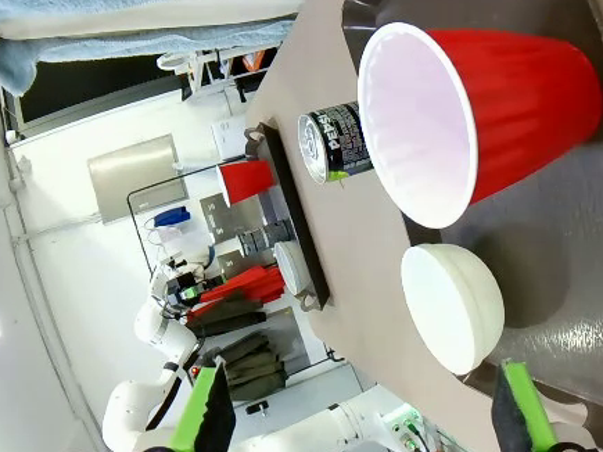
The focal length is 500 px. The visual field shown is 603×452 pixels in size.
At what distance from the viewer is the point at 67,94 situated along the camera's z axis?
4376mm

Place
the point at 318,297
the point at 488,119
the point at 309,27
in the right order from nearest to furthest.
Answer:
the point at 488,119 → the point at 309,27 → the point at 318,297

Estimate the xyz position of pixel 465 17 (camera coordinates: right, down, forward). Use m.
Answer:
(0.112, -0.148, 0.319)

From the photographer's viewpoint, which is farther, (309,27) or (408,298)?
(309,27)

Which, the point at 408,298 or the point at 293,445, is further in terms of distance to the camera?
the point at 293,445

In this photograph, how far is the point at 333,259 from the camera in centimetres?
87.1

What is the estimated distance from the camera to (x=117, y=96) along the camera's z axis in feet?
14.564

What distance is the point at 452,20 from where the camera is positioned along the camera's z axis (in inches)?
13.11

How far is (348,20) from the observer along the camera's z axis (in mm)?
453

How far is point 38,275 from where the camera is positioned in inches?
165.59

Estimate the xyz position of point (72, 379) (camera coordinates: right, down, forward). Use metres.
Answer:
(-2.117, 1.371, 4.145)

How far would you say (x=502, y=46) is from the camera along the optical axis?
0.201m

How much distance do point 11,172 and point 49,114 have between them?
2.138ft

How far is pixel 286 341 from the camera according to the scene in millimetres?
4865

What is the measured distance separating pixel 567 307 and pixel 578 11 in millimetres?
194

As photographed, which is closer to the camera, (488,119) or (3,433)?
(488,119)

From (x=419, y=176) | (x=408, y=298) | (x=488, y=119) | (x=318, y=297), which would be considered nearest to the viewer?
(x=488, y=119)

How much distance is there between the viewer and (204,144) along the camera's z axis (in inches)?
178.20

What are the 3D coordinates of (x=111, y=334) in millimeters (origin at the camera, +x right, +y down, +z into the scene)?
(-1752, 977, 4322)

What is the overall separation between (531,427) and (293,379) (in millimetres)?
4939

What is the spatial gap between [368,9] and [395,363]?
0.504 m

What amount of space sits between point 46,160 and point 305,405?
3.444m

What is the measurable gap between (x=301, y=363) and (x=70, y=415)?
7.523 feet
